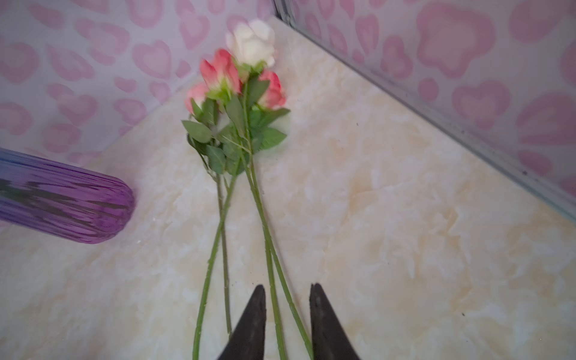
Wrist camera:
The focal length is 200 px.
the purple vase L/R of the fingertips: Left.
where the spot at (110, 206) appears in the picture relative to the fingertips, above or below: Above.
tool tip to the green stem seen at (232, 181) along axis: 0.206 metres.
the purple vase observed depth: 0.265 metres.
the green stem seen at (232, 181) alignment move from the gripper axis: Left by 0.076 metres, then down by 0.049 metres.
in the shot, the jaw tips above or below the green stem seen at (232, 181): Below.
